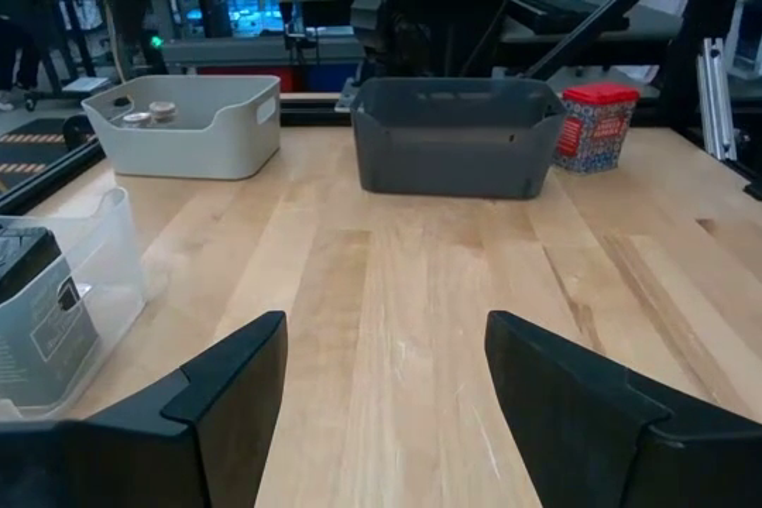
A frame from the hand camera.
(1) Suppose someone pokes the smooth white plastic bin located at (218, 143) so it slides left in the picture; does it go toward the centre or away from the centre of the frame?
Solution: away from the centre
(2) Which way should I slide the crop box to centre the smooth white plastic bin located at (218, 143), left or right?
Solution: left
